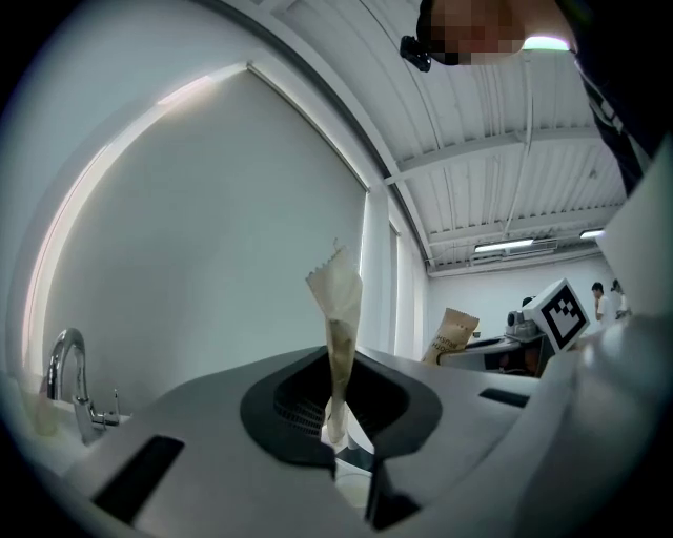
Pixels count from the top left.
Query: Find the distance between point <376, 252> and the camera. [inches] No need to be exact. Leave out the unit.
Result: 55
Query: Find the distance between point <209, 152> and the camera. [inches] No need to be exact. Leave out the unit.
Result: 19
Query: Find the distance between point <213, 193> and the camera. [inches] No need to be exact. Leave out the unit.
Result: 20
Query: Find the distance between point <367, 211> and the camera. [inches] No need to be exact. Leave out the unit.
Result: 63
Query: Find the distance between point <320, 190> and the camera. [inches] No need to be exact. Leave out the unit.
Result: 41
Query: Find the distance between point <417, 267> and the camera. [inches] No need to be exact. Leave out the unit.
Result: 113
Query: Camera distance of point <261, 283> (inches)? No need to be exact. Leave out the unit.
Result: 26
